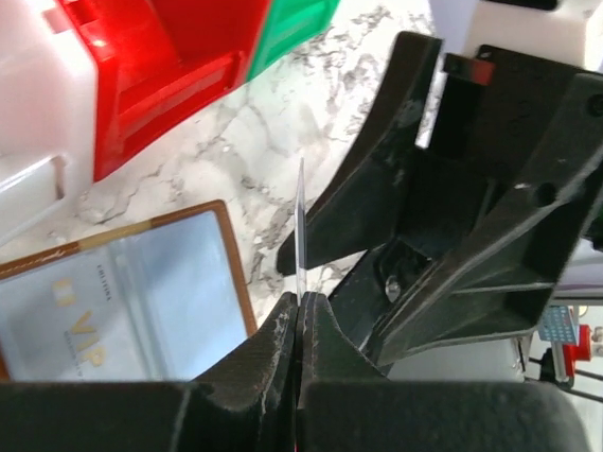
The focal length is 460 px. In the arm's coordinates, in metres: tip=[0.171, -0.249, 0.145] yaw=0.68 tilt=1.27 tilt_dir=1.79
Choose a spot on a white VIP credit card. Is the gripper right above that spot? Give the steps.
White VIP credit card: at (55, 308)
Spot straight below the gripper: (99, 307)
Gap right in the picture ≈ -0.021 m
Gap up in the picture ≈ -0.001 m
Picture right, in the arm's axes = (cos(yaw), sin(yaw)) = (cos(0.68), sin(0.68)) = (0.778, 0.629)
Picture up, in the arm's axes = (-sin(yaw), cos(yaw)) = (-0.629, 0.778)
Move = gap right × picture right + gap up × picture up = -0.021 × (0.778, 0.629) + (-0.001) × (-0.629, 0.778) = (-0.016, -0.014) m
Goal = tip + move = (0.171, -0.249) + (-0.016, -0.014) = (0.155, -0.263) m
Length of the move = √((-0.016)² + (-0.014)²) = 0.021 m
Lined up (within 0.02 m)? 0.021 ≥ 0.02, so no
